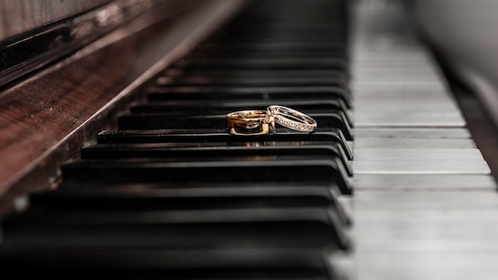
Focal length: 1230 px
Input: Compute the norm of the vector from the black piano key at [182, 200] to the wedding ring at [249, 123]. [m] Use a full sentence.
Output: The wedding ring at [249, 123] lies at a distance from the black piano key at [182, 200] of about 0.083 m.
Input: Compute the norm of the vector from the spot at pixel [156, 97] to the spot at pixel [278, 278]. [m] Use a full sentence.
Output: The spot at pixel [278, 278] lies at a distance from the spot at pixel [156, 97] of about 0.227 m.
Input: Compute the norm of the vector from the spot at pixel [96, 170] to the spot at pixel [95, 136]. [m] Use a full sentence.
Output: The spot at pixel [95, 136] lies at a distance from the spot at pixel [96, 170] of about 0.053 m.
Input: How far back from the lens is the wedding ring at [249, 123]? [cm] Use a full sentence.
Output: From the lens, the wedding ring at [249, 123] is about 44.9 cm away.
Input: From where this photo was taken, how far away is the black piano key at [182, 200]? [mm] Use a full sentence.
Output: In this image, the depth of the black piano key at [182, 200] is roughly 372 mm.
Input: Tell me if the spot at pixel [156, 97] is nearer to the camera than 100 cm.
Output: Yes.
